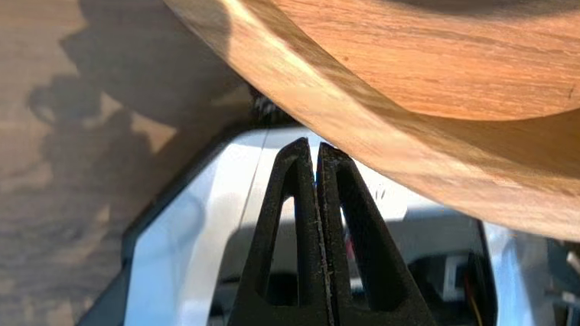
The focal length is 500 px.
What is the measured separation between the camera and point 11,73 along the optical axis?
0.634m

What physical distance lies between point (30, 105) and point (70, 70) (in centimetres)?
7.0

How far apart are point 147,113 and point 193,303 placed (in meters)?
0.301

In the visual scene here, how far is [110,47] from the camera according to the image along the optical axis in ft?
2.160

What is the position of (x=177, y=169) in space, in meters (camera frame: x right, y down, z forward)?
(-0.161, 0.009, 0.712)

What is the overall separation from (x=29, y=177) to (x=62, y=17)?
218 mm

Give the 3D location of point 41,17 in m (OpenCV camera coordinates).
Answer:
(-0.320, -0.188, 0.632)

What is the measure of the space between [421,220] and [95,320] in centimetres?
35.6

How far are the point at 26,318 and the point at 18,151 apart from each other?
25.4cm

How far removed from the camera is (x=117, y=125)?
0.677 meters

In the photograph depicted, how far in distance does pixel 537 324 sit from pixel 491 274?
0.308ft

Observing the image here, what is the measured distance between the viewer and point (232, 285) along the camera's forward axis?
506 mm

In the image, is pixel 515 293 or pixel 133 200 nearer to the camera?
pixel 515 293

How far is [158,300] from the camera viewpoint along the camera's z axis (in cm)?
49.0

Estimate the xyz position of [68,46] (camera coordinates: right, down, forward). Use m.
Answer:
(-0.291, -0.153, 0.645)

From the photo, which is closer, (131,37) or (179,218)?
(179,218)

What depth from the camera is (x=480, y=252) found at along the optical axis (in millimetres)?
554

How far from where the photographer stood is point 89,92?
2.168 feet

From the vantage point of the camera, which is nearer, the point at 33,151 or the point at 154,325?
the point at 154,325

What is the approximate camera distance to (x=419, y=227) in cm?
53.0

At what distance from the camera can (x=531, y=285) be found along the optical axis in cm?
56.7
